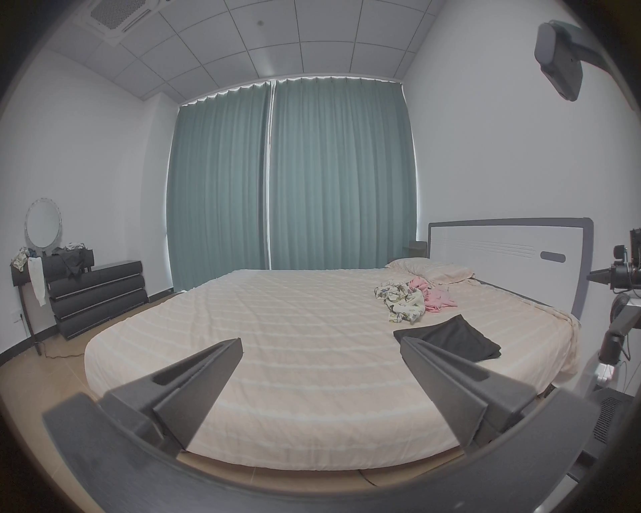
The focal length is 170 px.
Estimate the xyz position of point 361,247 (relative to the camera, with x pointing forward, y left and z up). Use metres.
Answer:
(1.987, -0.479, 0.104)

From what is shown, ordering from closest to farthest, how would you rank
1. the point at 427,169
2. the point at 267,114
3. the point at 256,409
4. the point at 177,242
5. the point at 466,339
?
the point at 256,409 < the point at 466,339 < the point at 427,169 < the point at 267,114 < the point at 177,242

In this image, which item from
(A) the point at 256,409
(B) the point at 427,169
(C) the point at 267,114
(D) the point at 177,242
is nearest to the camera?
(A) the point at 256,409

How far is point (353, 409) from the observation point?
0.914ft

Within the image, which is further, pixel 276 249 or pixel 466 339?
pixel 276 249

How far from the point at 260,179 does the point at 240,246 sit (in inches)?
32.43

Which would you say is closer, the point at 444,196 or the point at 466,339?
the point at 466,339

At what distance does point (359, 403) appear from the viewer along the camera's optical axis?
292 mm

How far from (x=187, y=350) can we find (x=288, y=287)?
744mm

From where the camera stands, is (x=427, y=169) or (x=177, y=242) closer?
(x=427, y=169)

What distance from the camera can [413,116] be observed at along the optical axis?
161.7cm

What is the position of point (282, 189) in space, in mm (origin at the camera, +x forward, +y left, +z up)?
(1885, 432, 772)

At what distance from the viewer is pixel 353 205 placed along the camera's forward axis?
6.262 feet

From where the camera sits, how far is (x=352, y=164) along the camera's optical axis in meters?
1.84

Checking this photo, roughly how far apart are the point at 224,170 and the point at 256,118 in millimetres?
777

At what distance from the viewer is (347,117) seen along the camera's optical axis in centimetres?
175.8

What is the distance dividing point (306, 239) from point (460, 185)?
1.61m

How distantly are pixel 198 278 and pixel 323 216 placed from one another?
1.84 meters

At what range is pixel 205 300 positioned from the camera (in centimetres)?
82.7

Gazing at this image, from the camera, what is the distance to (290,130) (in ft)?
5.86

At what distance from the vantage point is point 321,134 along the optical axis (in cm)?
179.2

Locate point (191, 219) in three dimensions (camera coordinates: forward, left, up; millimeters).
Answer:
(1917, 1678, 492)

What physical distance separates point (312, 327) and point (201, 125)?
113.37 inches
